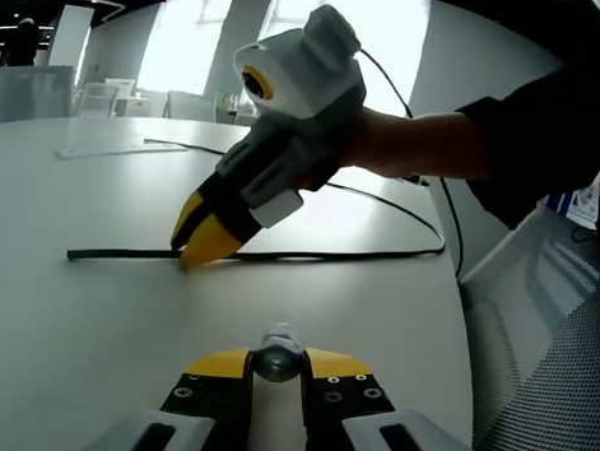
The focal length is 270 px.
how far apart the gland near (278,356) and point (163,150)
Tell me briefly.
Roughly 517 mm in a straight line.
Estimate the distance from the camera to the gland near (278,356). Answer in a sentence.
I'd say 110 mm.
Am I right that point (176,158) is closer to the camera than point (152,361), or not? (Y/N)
N
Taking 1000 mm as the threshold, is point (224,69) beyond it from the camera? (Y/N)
Y
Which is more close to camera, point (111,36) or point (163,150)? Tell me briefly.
Looks like point (163,150).
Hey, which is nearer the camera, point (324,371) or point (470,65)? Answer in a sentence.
It looks like point (324,371) is nearer.
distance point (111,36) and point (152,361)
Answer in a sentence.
I'd say 7081 mm.
